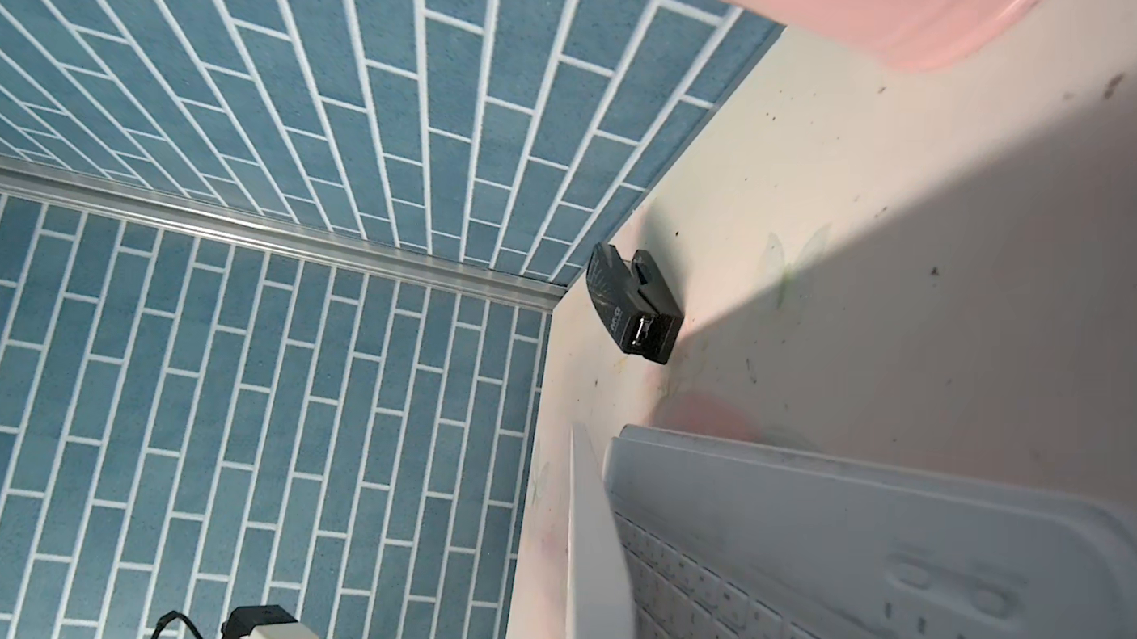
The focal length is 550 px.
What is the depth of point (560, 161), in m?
0.450
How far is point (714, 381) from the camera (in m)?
0.250
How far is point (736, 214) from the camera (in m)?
0.258
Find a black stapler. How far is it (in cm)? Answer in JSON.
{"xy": [636, 306], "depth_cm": 30.2}
